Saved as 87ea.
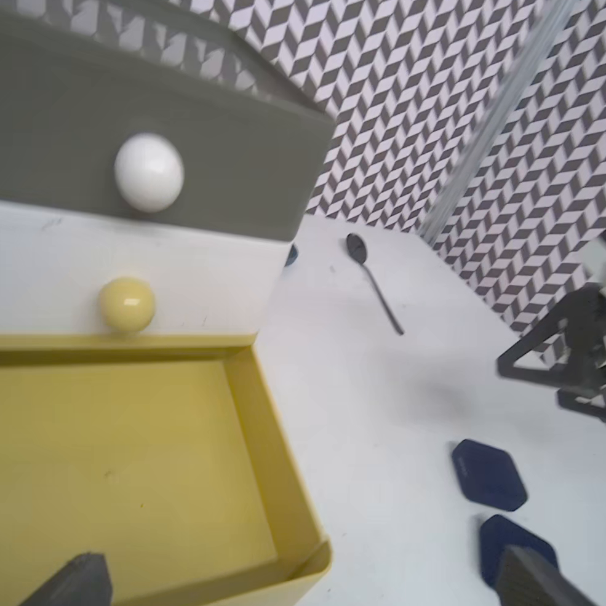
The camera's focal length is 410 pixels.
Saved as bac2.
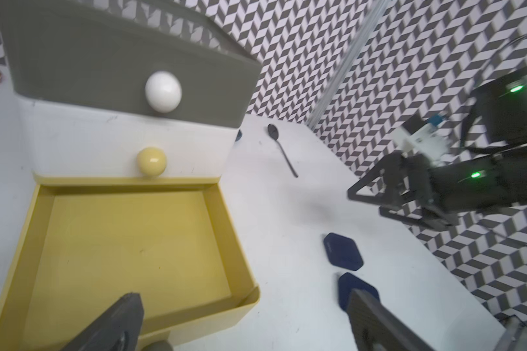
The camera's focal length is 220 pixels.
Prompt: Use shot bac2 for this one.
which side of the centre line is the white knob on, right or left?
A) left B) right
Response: A

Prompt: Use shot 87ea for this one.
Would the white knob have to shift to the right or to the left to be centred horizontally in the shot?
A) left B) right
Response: B

